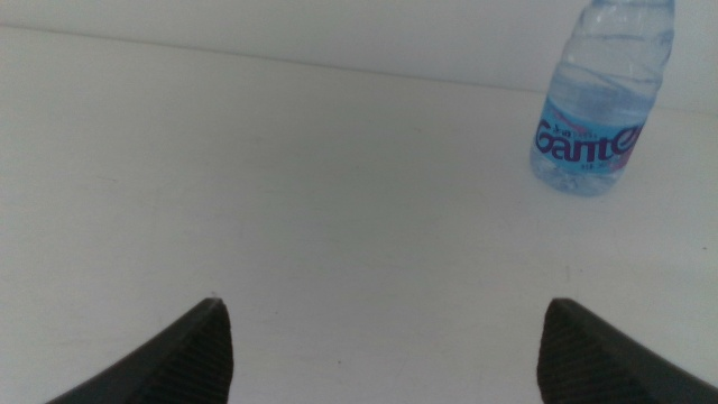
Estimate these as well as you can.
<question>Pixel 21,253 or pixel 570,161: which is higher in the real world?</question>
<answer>pixel 570,161</answer>
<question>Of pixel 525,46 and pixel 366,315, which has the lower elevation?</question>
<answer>pixel 366,315</answer>
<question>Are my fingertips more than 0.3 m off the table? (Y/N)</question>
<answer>N</answer>
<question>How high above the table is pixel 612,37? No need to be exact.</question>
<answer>0.11 m</answer>
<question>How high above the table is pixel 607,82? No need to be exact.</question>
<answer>0.09 m</answer>
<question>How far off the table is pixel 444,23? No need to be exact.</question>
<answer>0.06 m</answer>
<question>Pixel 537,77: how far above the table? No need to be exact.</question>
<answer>0.02 m</answer>
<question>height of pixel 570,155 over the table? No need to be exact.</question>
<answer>0.04 m</answer>
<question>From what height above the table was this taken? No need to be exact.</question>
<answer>0.22 m</answer>
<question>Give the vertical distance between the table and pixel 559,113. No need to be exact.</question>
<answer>0.06 m</answer>
